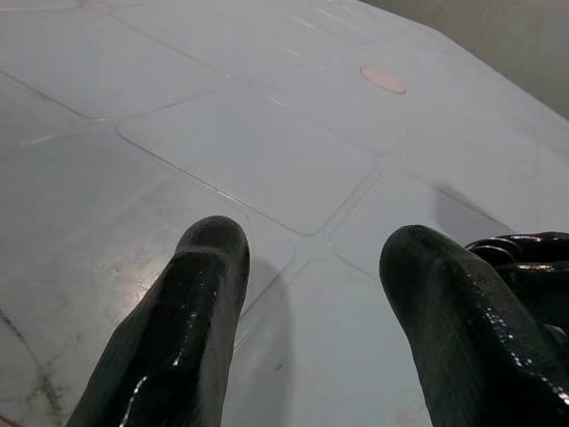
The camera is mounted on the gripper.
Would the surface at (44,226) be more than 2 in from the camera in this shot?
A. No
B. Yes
B
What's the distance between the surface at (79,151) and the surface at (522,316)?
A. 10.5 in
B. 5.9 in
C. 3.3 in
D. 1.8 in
B
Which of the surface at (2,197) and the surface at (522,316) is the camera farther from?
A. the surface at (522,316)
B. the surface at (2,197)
B
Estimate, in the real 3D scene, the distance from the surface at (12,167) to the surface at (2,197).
0.6 in
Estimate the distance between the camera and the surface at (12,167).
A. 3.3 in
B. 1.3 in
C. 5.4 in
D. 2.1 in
C
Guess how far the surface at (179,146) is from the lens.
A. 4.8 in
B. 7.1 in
B
